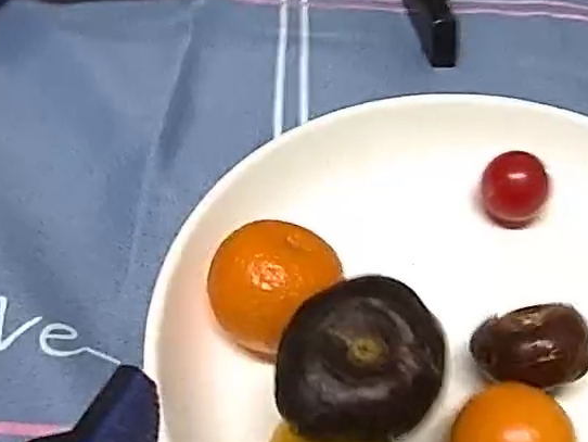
If the orange at pixel 271,283 is to end up where the cherry tomato at pixel 515,188 is now, must it go left or right in the camera view?

right

Tearing strips off a print of this image starting at its bottom, which of the cherry tomato at pixel 515,188 or the orange at pixel 271,283 is torn away first?

the orange

A tight bounding box around the orange at pixel 271,283 must grow to also include the cherry tomato at pixel 515,188. Which side edge has to be pushed outward, the right or left one?

right

